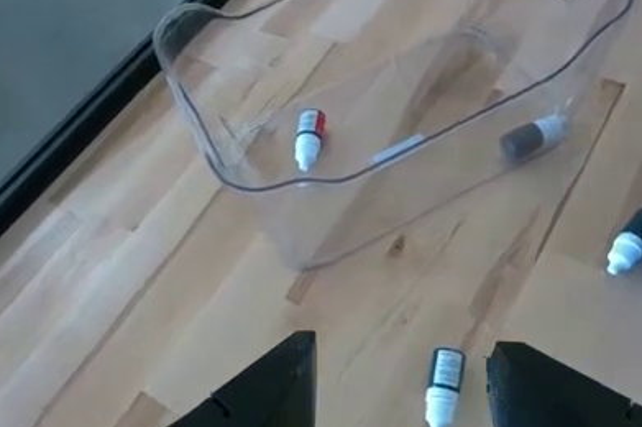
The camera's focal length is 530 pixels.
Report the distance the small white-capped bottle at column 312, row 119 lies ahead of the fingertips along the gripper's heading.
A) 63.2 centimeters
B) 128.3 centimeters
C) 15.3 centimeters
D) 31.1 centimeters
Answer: D
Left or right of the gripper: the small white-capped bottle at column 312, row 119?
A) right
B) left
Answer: B
